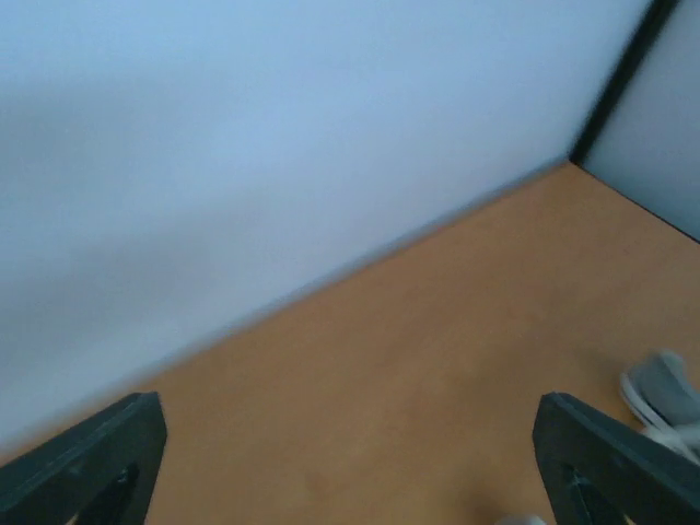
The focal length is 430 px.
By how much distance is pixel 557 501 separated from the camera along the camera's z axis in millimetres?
84

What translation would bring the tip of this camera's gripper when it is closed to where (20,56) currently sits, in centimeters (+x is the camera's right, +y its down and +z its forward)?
(-18.3, -15.1, 14.2)

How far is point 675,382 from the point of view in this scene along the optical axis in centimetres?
44.0

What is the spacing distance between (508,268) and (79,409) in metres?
0.565

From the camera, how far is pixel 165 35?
273mm

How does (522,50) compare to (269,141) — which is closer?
(269,141)

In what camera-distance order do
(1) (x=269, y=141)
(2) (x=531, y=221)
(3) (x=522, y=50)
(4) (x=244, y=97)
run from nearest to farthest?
(4) (x=244, y=97) → (1) (x=269, y=141) → (3) (x=522, y=50) → (2) (x=531, y=221)

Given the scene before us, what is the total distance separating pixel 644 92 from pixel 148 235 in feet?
2.687

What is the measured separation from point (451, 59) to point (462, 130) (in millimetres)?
117

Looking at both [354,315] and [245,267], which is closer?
[245,267]

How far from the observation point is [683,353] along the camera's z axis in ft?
1.759

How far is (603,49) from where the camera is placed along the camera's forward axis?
0.639 m

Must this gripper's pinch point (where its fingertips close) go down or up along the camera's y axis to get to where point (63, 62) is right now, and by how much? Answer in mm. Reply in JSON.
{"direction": "up", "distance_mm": 154}

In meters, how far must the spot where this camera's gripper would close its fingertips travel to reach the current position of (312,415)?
0.389

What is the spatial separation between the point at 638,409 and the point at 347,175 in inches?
16.45

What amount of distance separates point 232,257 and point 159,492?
23.8 centimetres

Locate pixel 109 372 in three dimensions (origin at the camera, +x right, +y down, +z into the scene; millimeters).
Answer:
(-247, 113, 445)

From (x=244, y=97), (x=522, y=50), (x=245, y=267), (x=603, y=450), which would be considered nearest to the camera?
(x=603, y=450)

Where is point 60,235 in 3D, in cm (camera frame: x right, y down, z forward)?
(-21.4, -2.2, 31.8)

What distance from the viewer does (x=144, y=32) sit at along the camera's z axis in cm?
26.5

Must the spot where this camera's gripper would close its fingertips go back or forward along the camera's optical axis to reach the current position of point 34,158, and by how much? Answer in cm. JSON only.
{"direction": "forward", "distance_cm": 17.9}

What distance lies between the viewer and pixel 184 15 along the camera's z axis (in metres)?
0.273

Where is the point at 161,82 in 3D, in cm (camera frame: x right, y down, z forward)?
(-12.7, -12.5, 29.1)

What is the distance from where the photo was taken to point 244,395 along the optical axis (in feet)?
1.544

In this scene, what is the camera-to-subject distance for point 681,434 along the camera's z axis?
443 mm

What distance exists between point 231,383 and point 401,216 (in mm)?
311

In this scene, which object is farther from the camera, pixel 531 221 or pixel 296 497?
pixel 531 221
